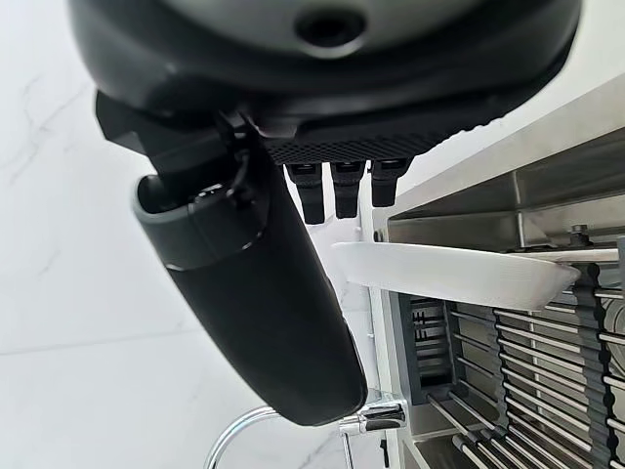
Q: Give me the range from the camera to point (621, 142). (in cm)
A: 11.8 cm
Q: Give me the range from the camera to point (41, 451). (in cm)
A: 47.9 cm
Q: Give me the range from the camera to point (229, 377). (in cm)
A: 52.6 cm
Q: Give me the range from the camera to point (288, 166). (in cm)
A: 12.4 cm
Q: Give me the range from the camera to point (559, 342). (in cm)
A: 22.3 cm
